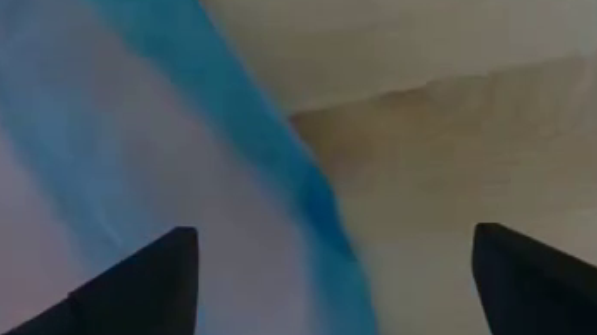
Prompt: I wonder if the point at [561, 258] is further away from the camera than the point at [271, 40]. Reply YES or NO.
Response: NO

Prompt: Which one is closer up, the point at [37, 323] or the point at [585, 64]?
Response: The point at [37, 323]

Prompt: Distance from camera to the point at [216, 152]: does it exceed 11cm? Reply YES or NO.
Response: YES

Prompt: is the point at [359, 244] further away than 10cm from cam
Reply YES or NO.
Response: YES

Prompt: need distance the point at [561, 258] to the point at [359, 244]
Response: 8.0cm

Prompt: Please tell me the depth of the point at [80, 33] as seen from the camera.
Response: 15.4cm

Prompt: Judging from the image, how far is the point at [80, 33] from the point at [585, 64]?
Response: 14.0cm

